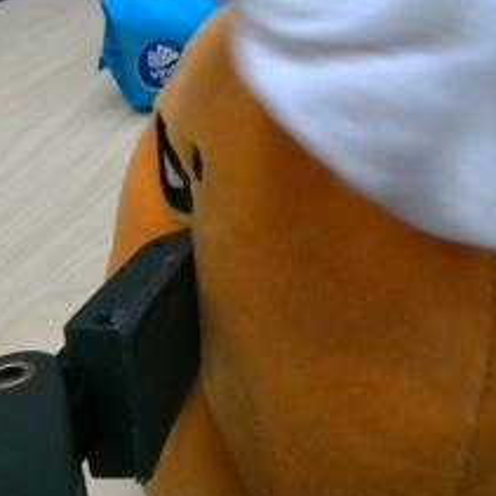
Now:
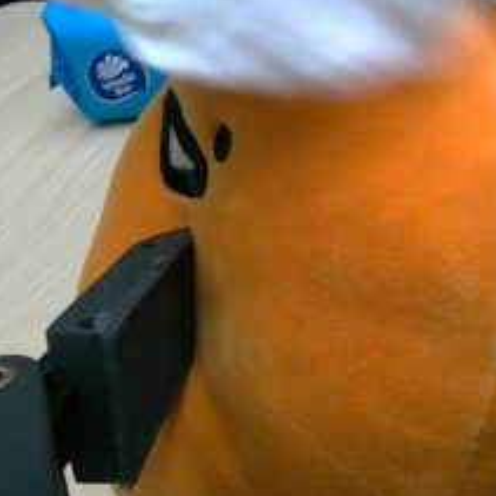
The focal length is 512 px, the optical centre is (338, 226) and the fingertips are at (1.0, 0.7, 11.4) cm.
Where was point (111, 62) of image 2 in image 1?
[162, 51]
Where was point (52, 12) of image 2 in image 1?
out of view
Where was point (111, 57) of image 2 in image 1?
[162, 47]
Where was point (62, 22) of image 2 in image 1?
[120, 8]
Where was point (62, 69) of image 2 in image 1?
[112, 53]
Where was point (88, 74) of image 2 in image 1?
[137, 60]
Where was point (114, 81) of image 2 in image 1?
[162, 69]
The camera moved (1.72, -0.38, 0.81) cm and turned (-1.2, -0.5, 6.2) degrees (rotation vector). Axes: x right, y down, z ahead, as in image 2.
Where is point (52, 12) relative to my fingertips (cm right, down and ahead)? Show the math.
In image 1: out of view, so can't triangulate
Depth ≈ 27.1 cm
Right of the camera ≈ -15.3 cm
Down from the camera ≈ -11.4 cm
From the fingertips = (right, down, depth) − fingertips = (-15.3, -11.4, 27.1) − (1.0, 0.7, 11.4) = (-16.3, -12.1, 15.7) cm
Would the fingertips close on that exact spot? no
